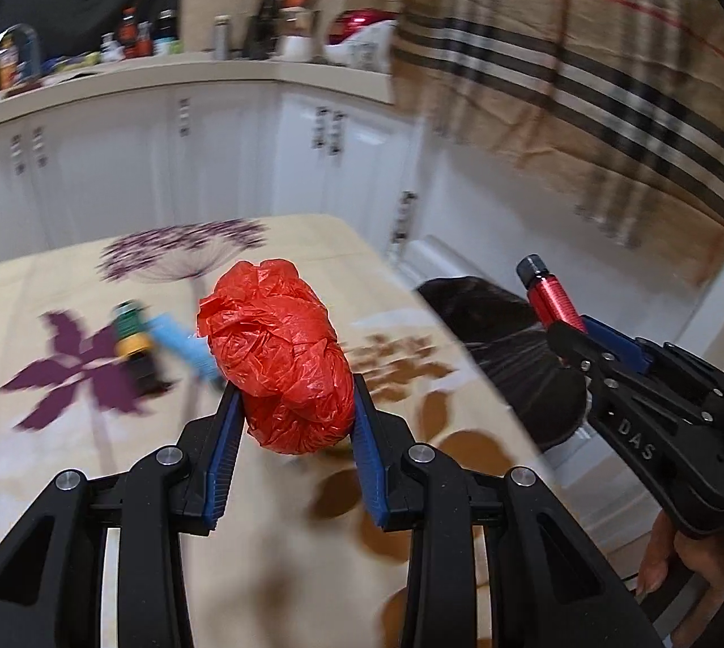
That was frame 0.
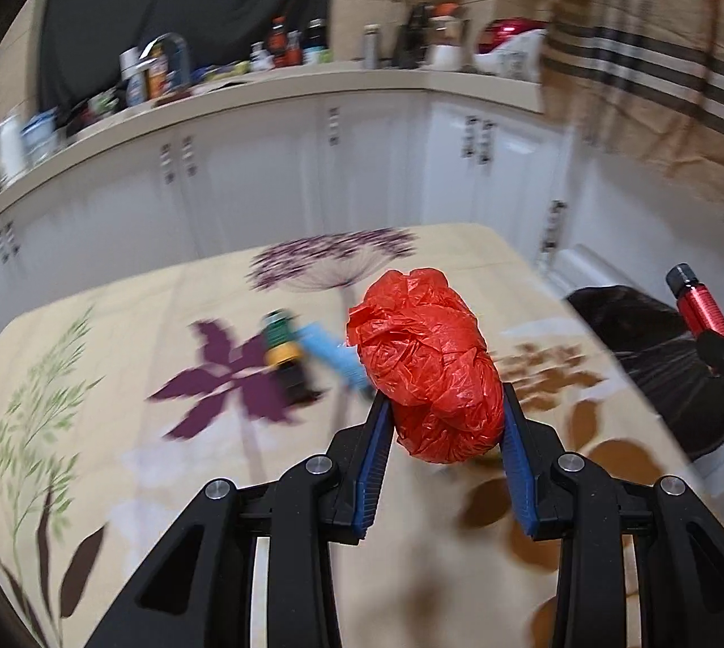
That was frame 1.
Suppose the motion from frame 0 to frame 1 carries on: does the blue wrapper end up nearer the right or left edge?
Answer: Right.
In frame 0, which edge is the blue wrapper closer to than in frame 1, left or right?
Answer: Left.
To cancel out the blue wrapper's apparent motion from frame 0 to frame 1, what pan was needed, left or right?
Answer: Right.
